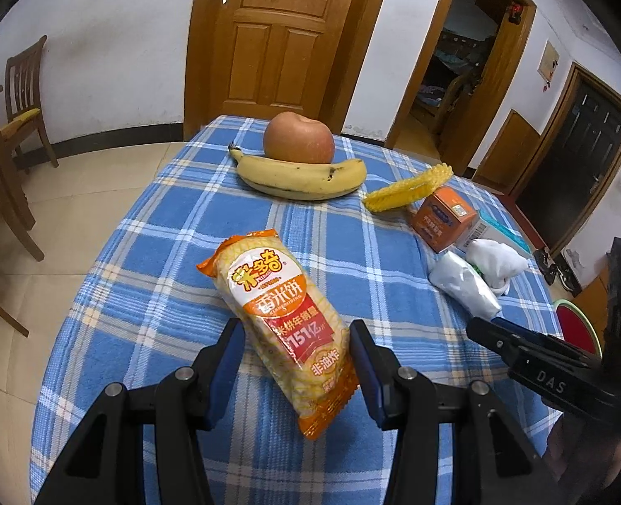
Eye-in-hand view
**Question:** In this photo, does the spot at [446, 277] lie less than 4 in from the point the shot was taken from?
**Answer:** No

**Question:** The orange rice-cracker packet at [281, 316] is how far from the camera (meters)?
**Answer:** About 0.105 m

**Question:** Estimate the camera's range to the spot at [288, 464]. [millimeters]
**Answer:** About 99 mm

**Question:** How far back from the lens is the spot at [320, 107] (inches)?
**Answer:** About 61.6 in

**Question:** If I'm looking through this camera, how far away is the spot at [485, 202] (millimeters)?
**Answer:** About 374 mm

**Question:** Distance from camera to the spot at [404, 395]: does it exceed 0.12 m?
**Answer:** No

